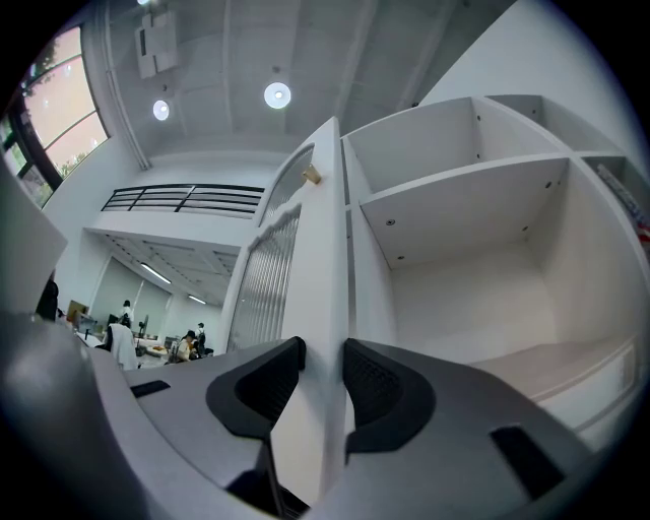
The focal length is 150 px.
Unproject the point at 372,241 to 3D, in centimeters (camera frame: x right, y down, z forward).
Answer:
(8.3, -3.9, 24.5)

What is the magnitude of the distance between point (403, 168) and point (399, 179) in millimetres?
42

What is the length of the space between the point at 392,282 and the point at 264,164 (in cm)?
387.7

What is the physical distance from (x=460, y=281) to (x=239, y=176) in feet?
12.145

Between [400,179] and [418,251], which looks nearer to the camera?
[418,251]

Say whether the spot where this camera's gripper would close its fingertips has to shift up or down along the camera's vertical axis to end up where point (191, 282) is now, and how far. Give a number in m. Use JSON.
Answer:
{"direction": "down", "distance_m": 0.481}

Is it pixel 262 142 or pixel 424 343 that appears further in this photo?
pixel 262 142

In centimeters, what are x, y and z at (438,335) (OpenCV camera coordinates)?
(24.8, 15.1, 26.5)

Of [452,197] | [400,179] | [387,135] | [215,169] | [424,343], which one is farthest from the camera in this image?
[215,169]

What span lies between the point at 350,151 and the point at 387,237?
260mm

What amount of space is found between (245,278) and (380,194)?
0.885 ft

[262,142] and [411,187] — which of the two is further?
[262,142]

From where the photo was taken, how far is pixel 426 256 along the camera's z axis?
0.307m

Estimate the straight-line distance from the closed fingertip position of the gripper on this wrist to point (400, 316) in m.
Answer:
0.299

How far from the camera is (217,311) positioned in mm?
5282

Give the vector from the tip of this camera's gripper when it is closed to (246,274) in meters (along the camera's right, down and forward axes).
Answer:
(-0.137, -0.034, 0.170)

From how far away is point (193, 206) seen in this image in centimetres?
213.8

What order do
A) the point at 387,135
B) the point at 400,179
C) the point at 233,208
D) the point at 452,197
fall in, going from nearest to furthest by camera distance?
the point at 452,197 < the point at 387,135 < the point at 400,179 < the point at 233,208

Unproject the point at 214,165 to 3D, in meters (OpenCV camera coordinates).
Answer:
(-2.489, -2.329, 2.783)

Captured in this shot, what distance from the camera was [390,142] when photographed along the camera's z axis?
35.4 cm

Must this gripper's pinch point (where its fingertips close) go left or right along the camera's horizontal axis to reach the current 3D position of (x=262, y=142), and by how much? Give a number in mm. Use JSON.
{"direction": "left", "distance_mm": 1460}

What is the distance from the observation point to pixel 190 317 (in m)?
4.827

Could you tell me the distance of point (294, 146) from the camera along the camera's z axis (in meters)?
3.176

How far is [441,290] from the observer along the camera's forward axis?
0.966ft

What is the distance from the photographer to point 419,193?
17.9cm

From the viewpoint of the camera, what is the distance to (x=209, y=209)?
2.170 metres

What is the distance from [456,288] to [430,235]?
15.1cm
